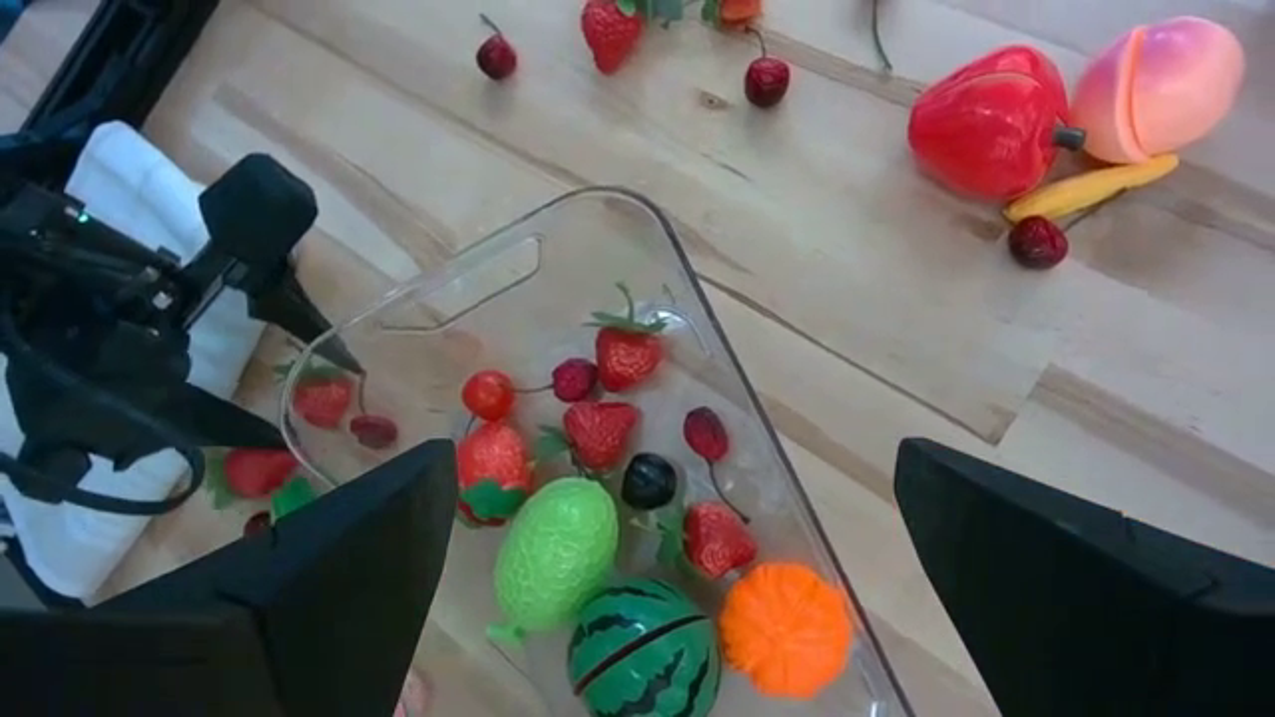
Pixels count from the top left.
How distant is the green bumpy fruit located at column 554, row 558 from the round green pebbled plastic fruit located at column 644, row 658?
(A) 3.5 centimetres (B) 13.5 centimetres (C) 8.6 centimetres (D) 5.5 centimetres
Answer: D
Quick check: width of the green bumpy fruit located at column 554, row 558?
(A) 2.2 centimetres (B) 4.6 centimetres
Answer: B
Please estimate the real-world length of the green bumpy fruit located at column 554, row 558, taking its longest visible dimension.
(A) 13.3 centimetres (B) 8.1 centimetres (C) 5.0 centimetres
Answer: B
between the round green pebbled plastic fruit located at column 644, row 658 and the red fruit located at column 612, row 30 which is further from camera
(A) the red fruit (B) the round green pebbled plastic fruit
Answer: A
